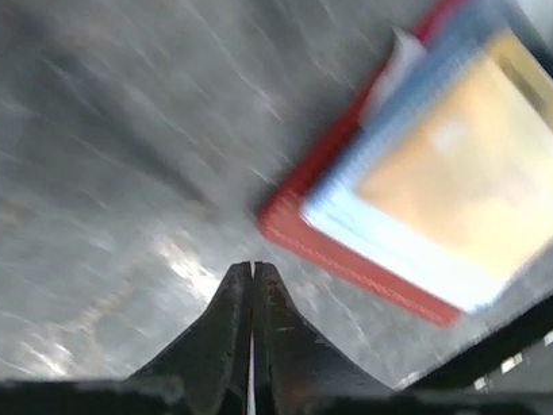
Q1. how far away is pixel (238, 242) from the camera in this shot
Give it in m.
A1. 0.168 m

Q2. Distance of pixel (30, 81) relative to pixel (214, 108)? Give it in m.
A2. 0.041 m

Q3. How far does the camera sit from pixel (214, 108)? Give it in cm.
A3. 13.9 cm

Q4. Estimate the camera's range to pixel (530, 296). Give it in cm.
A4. 24.5 cm

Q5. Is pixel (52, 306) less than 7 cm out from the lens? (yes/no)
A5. no

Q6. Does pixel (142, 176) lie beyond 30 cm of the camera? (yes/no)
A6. no

